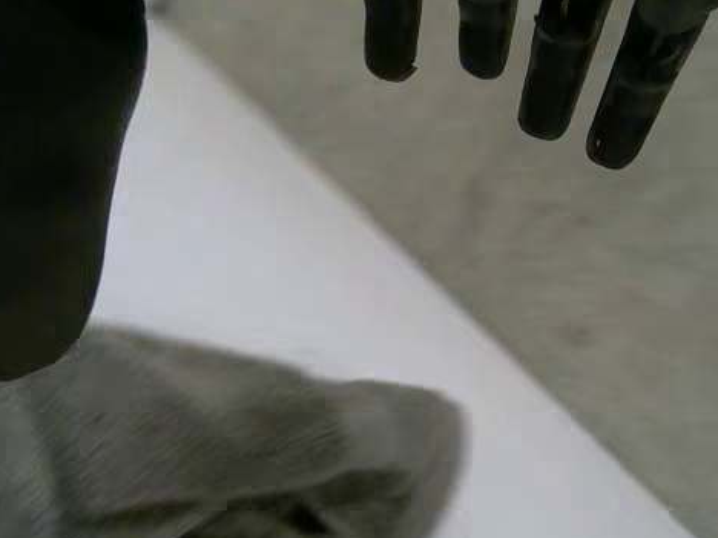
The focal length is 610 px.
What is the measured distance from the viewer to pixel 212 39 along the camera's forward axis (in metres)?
0.874

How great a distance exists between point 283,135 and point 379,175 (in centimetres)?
15.8

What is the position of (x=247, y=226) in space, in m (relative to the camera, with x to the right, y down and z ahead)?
(-0.114, -0.044, 0.627)

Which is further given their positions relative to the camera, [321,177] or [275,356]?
[321,177]

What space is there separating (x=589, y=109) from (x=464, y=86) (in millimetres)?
141

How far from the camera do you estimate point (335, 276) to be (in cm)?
63.2

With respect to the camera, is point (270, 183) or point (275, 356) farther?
point (270, 183)

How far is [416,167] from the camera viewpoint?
28.05 inches

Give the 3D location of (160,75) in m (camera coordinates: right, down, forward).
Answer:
(-0.250, -0.243, 0.769)

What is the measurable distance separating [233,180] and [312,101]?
0.179 metres

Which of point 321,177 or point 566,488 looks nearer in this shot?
point 566,488

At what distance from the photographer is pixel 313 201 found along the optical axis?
723mm

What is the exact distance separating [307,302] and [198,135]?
0.268 metres

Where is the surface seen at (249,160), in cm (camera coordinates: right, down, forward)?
(-13.0, -12.9, 72.4)

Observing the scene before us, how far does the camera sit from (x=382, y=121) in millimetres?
733

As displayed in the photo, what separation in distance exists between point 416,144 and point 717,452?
0.447m

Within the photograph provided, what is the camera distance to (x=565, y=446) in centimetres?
58.4

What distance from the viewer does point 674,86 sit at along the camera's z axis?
0.559 meters

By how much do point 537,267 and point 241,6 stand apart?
0.541 meters

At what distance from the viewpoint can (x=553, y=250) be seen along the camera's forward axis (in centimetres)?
63.3

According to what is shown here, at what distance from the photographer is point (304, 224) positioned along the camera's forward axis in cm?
67.8
